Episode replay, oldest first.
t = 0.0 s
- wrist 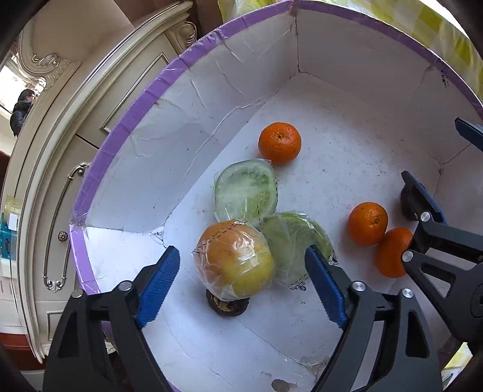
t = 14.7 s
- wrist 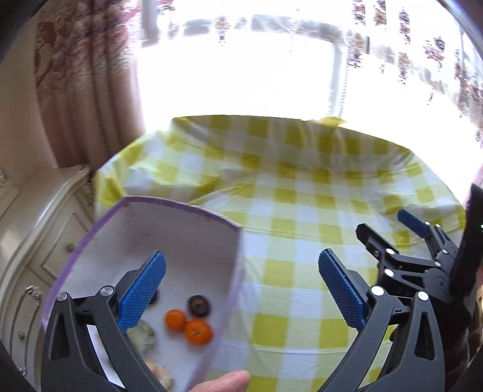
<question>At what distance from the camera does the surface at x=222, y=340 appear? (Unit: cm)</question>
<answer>The camera is separated from the surface at x=222, y=340 by 23.1 centimeters.</answer>
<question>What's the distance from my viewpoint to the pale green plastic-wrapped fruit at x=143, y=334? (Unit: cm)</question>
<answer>From the viewpoint of this photo, the pale green plastic-wrapped fruit at x=143, y=334 is 19.3 centimeters away.</answer>
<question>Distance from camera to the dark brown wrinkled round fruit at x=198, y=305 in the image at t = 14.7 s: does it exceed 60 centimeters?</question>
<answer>no</answer>
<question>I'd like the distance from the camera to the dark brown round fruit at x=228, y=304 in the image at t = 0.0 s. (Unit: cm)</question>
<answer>From the lens, the dark brown round fruit at x=228, y=304 in the image at t = 0.0 s is about 14.2 centimeters away.</answer>
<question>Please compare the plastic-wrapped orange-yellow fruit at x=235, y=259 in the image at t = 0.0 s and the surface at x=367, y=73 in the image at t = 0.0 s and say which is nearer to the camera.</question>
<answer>Measured from the camera, the closer of the plastic-wrapped orange-yellow fruit at x=235, y=259 in the image at t = 0.0 s and the surface at x=367, y=73 in the image at t = 0.0 s is the plastic-wrapped orange-yellow fruit at x=235, y=259 in the image at t = 0.0 s.</answer>
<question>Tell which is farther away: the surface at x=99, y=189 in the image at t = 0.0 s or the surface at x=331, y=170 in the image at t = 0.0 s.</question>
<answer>Of the surface at x=99, y=189 in the image at t = 0.0 s and the surface at x=331, y=170 in the image at t = 0.0 s, the camera is farther from the surface at x=331, y=170 in the image at t = 0.0 s.</answer>
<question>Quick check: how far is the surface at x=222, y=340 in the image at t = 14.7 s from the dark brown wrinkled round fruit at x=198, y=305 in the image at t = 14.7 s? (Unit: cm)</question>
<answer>Measured point to point, the surface at x=222, y=340 in the image at t = 14.7 s and the dark brown wrinkled round fruit at x=198, y=305 in the image at t = 14.7 s are 7.0 centimeters apart.</answer>
